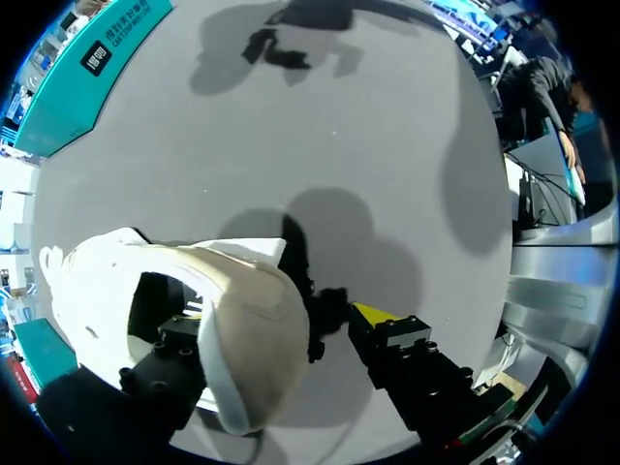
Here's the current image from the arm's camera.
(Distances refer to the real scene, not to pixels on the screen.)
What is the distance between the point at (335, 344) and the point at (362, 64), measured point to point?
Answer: Just about 28.6 centimeters.
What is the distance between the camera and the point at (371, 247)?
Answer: It's roughly 15.8 centimeters from the lens.
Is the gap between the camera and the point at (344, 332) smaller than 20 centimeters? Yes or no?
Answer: Yes.
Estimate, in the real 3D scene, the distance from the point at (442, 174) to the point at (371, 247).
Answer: Around 10.7 centimeters, point to point.
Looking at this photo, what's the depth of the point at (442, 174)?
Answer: 16.2 centimeters from the camera.
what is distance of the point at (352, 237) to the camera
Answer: It's about 15.8 centimeters away.
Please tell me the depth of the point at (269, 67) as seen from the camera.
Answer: About 16.2 centimeters.
